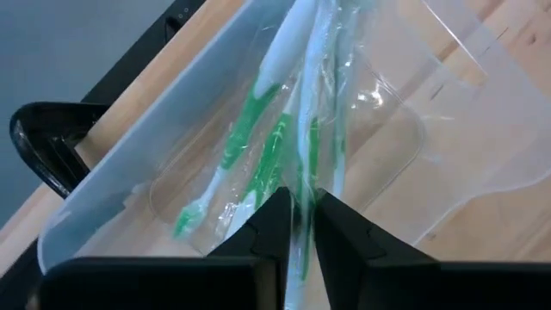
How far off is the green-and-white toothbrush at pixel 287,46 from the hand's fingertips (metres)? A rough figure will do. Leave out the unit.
0.09

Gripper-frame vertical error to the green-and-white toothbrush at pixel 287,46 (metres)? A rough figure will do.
0.06 up

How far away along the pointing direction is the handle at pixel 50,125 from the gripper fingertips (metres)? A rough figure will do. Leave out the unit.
0.06

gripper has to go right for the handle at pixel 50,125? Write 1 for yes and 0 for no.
0

